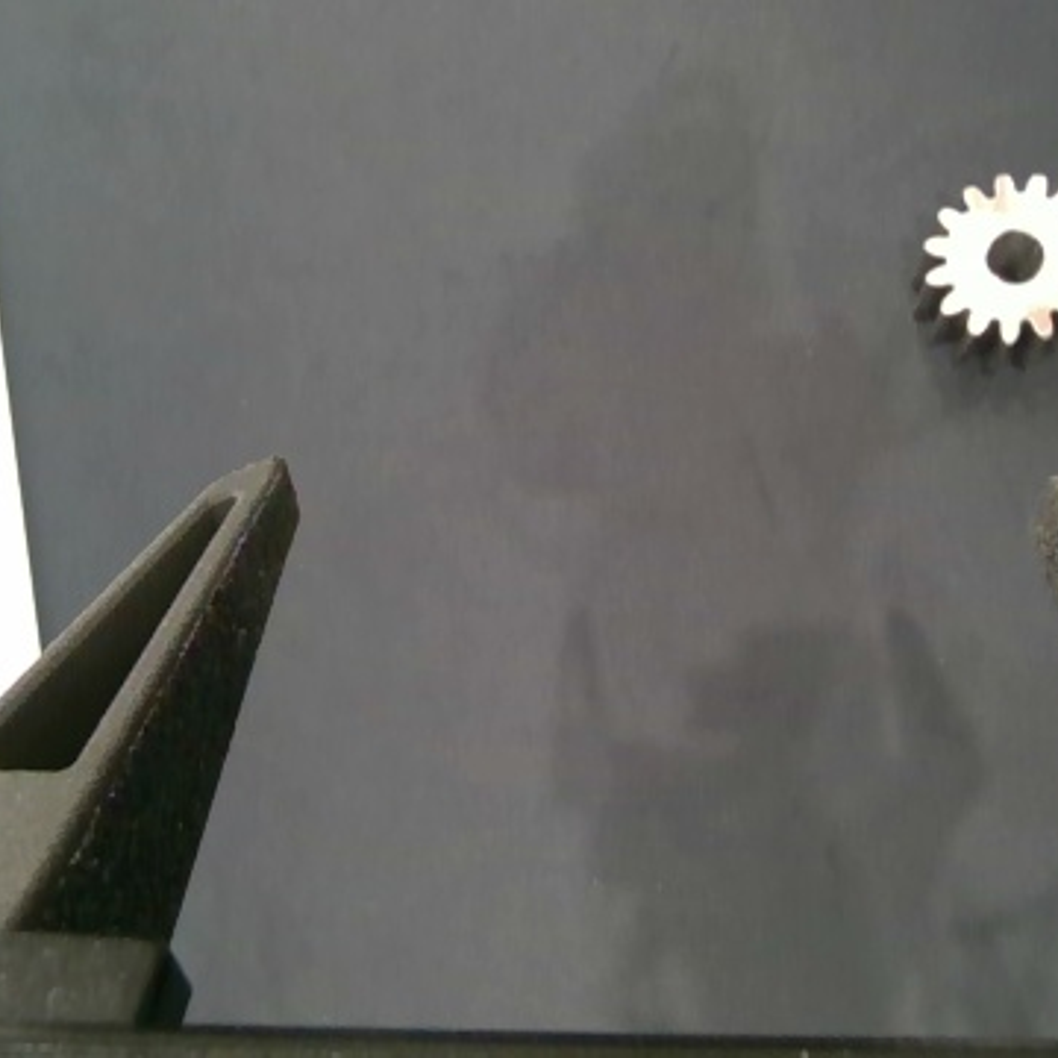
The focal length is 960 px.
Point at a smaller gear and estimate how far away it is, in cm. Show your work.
Pixel: (1006, 277)
Edge pixels: (1012, 180), (1012, 348)
Apparent size = 348 − 180 = 168 px
Physical size ≈ 5.0 cm
Distance = focal length × physical size ÷ apparent size = 960 × 5.0 ÷ 168 = 28.6 cm
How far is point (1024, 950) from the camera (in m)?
0.291
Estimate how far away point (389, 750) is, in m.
0.336
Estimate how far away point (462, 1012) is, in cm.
32.4
